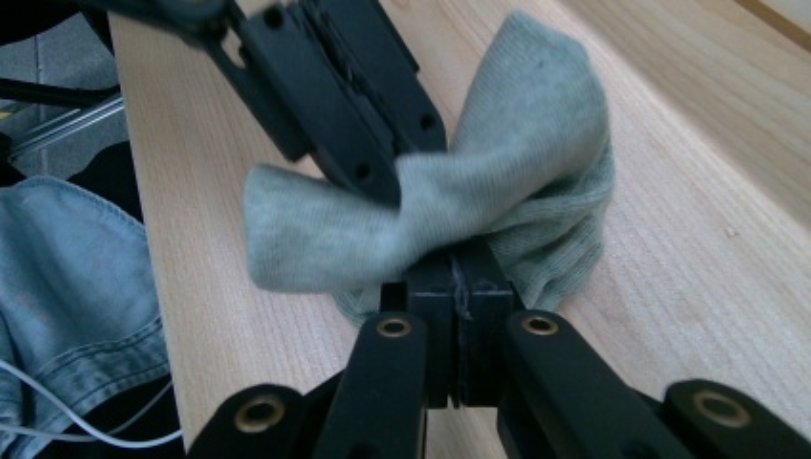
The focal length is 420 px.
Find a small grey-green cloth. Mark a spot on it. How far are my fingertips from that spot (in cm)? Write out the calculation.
Where the fingertips would meet: pixel (437, 253), depth ≈ 11.2 cm
Small grey-green cloth: pixel (517, 188), depth ≈ 6.6 cm
Ahead = object depth - fingertip depth = 6.6 - 11.2 = -4.6 cm
Right of the fingertips ≈ 0.9 cm
Down from the fingertips ≈ -1.3 cm
Straight-line distance = √(ahead² + right² + down²) = √((-4.6)² + 0.9² + (-1.3)²) = 4.9 cm
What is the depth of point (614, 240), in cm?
11.5
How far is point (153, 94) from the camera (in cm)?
17.7
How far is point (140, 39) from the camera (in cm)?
19.5
